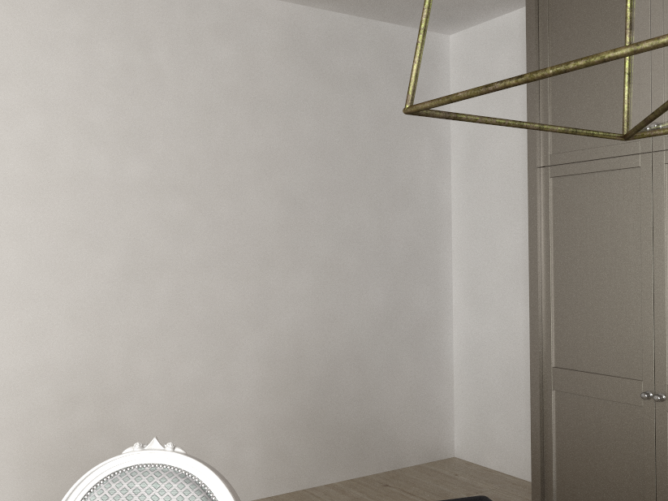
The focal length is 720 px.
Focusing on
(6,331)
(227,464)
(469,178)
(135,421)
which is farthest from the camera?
(469,178)

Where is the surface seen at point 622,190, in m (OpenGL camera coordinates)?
(1.03, 0.22, -2.61)

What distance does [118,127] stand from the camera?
3.02 metres

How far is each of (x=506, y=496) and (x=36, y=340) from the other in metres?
2.22

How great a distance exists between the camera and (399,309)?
12.7 ft

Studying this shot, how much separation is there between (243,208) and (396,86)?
114cm

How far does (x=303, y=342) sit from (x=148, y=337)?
787 millimetres

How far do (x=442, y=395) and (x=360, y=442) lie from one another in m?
0.59

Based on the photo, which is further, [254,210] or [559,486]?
[254,210]

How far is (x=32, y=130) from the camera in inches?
111

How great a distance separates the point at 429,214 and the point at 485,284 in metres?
0.49

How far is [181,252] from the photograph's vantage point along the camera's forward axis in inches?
125

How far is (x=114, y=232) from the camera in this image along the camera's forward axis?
9.86 ft

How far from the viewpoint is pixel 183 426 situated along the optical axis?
10.4ft

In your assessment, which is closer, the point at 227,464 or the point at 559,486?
the point at 559,486

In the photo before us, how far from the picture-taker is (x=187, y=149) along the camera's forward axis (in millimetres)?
3193

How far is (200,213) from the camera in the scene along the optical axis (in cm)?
322

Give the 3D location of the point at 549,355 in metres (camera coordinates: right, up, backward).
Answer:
(0.85, -0.41, -2.87)

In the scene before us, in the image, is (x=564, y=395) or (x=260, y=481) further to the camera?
(x=260, y=481)

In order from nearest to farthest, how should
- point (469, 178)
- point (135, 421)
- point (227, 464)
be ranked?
point (135, 421) < point (227, 464) < point (469, 178)

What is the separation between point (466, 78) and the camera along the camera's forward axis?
13.0 ft

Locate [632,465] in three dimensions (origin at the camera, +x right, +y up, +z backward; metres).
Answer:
(1.06, -0.76, -2.59)

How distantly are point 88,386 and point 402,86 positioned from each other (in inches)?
87.0
